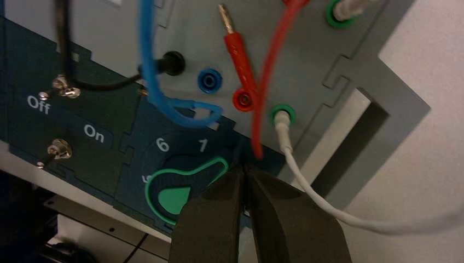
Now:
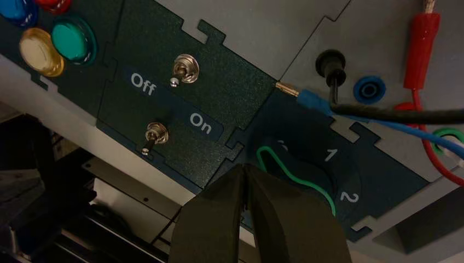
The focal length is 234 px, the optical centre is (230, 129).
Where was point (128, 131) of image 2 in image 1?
[38, 151]
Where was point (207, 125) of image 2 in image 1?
[99, 134]
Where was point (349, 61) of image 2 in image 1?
[187, 59]
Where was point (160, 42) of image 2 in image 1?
[43, 65]
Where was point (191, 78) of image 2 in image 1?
[74, 94]
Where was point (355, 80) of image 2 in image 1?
[196, 74]
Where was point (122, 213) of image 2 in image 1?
[89, 248]
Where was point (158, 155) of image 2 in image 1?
[68, 170]
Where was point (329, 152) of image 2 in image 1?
[201, 142]
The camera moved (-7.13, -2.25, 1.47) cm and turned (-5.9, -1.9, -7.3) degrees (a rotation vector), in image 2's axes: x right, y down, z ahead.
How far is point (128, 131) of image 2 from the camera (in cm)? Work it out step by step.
Match in image 1: (38, 151)
Lens distortion: small
Without the rotation = (38, 151) rotated by (5.9, 1.9, 7.3) degrees = (51, 103)
Shift in x = 51 - 128 = -77 px
Pixels from centre = 51 - 230 = -179 px
Depth = (focal length · move right - pixels from centre · move ahead) / shift = (234 · (-7.13) - (-179) · 1.47) / (-77) = (-1668.42 - (-263.13)) / (-77) = -1405.29 / (-77) = 18.3 cm
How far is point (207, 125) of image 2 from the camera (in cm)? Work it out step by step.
Match in image 1: (99, 134)
Lens distortion: small
Without the rotation = (99, 134) rotated by (5.9, 1.9, 7.3) degrees = (110, 94)
Shift in x = 110 - 207 = -97 px
Pixels from centre = 110 - 230 = -120 px
Depth = (focal length · move right - pixels from centre · move ahead) / shift = (234 · (-7.13) - (-120) · 1.47) / (-97) = (-1668.42 - (-176.4)) / (-97) = -1492.02 / (-97) = 15.4 cm
